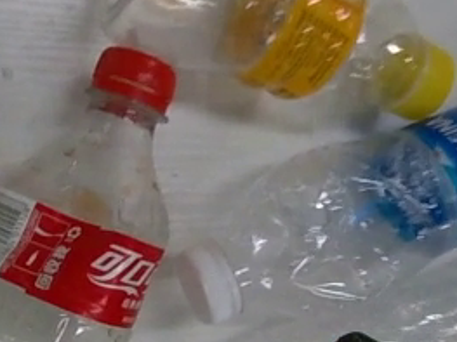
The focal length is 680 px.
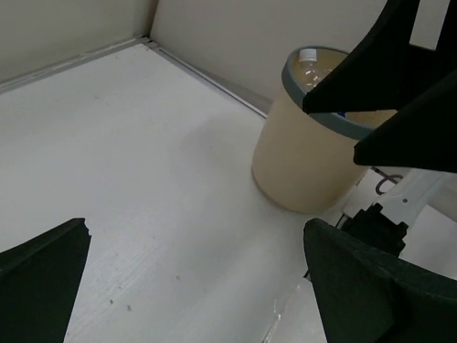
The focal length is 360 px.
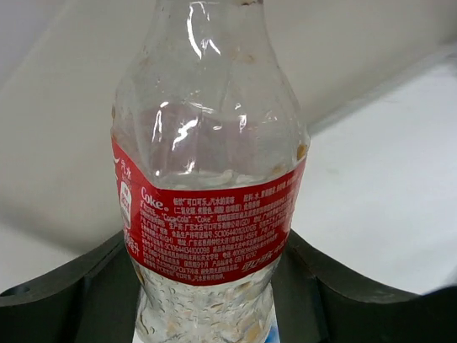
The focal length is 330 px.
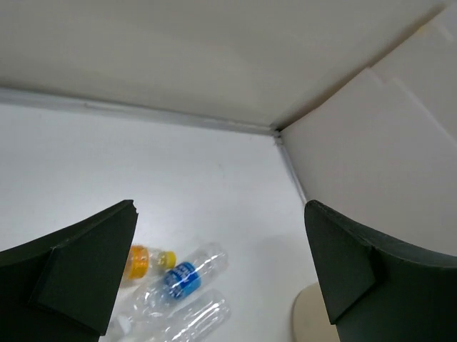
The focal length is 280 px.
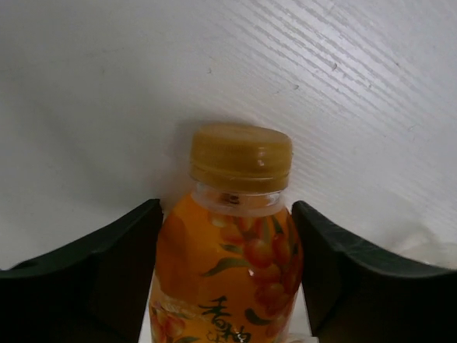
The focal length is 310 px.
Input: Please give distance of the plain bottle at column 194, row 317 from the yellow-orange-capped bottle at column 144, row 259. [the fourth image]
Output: Approximately 0.16 m.
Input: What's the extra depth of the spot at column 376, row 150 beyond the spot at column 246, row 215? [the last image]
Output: That's about 0.04 m.
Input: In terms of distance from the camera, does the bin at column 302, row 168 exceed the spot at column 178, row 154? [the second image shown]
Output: No.
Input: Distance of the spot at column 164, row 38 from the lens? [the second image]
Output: About 1.05 m from the camera.
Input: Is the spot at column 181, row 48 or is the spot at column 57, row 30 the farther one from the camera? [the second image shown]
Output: Looks like the spot at column 181, row 48.
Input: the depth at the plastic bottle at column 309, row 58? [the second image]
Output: 0.65 m or so.
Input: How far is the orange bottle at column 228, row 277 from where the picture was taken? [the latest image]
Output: Looks like 0.10 m.
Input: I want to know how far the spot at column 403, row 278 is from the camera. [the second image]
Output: That's 0.08 m.
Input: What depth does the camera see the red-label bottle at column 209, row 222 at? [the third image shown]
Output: It's about 0.09 m away.
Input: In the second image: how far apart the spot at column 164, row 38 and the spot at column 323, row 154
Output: They're about 0.68 m apart.
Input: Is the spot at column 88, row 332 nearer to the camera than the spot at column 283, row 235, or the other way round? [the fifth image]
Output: Looks like the spot at column 88, row 332.
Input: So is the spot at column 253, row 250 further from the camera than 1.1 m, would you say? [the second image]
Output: No.
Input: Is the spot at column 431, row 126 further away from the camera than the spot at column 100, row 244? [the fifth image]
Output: Yes.
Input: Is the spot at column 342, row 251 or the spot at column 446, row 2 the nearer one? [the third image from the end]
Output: The spot at column 342, row 251, I think.
